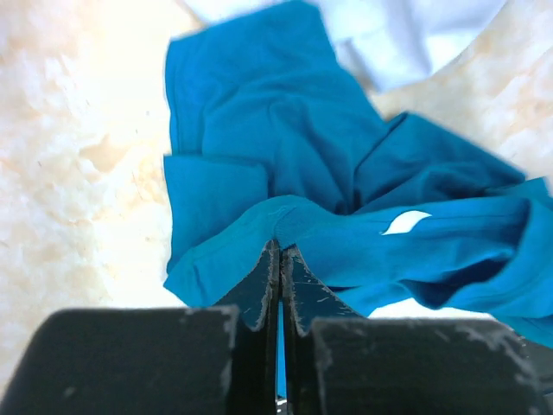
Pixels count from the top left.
The z-distance from the camera to the spot at [421, 137] is 11.6 inches.
The distance of the spot at [421, 137] from the spot at [132, 381] is about 12.1 inches.
Comparing how far the spot at [132, 381] and the spot at [401, 47] are from the camera, the nearer is the spot at [132, 381].
Relative to the camera, the spot at [426, 41] sits at a depth of 8.7 inches.
From the lens, the spot at [439, 209] is about 9.2 inches away.
In this image, the depth of the spot at [152, 349] is roughly 1.3 inches.
